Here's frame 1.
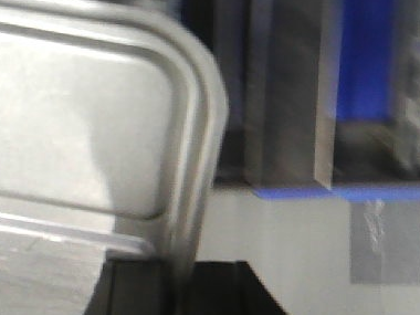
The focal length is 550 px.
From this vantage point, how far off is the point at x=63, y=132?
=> The point at x=63, y=132 sits about 115 mm away.
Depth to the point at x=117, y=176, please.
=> The depth is 117 mm.
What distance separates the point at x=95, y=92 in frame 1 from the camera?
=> The camera is 113 mm from the point at x=95, y=92 in frame 1.
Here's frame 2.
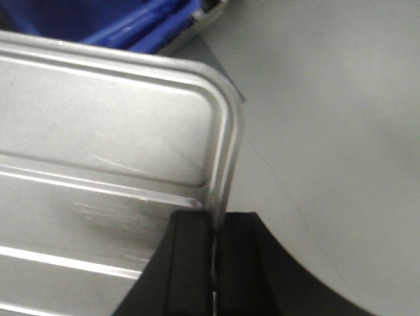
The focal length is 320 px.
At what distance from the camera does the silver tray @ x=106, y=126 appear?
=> About 112 mm from the camera.
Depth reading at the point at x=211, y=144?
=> Approximately 110 mm.
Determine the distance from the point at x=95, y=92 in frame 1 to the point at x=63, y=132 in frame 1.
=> Estimated: 11 mm.
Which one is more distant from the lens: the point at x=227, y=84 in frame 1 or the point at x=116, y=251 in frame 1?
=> The point at x=227, y=84 in frame 1, I'd say.
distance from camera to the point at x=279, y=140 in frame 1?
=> Roughly 267 mm from the viewpoint.
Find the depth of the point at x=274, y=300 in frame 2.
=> 64 mm, roughly.
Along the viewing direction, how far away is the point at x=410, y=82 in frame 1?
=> About 297 mm.
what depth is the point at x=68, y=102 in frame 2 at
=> About 112 mm from the camera.
